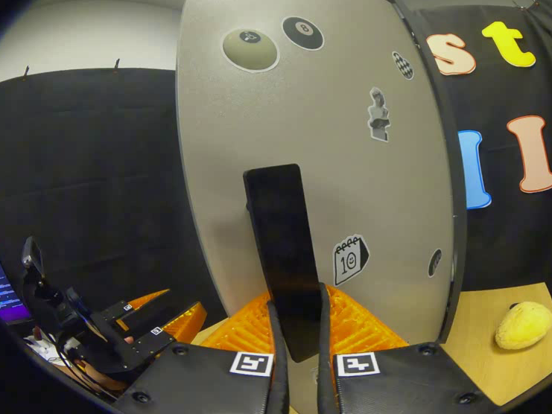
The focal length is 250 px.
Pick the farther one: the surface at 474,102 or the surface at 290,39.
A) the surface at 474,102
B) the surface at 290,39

A

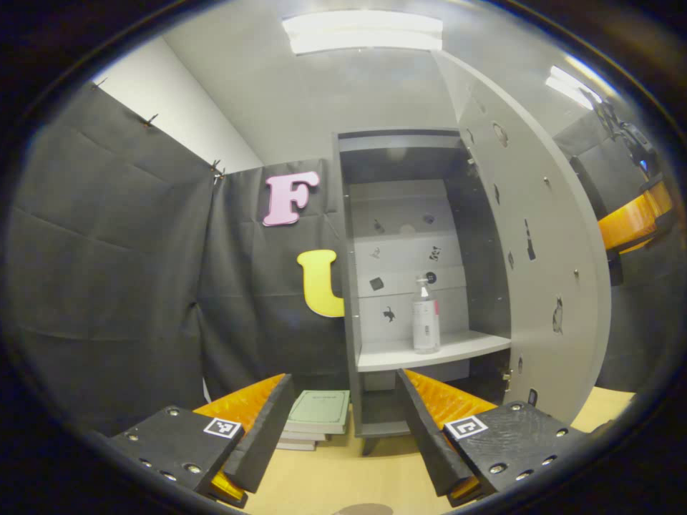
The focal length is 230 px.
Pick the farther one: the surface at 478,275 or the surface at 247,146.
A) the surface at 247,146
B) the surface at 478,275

A

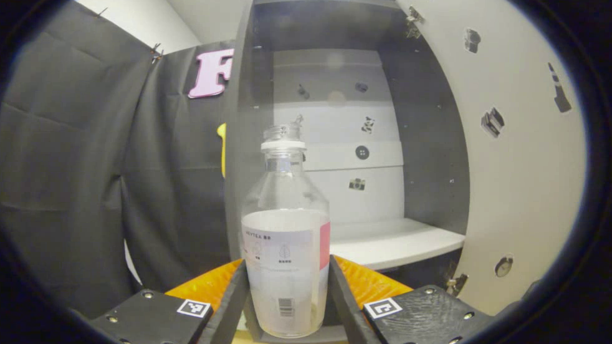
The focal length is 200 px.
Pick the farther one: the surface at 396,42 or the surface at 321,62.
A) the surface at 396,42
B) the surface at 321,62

B

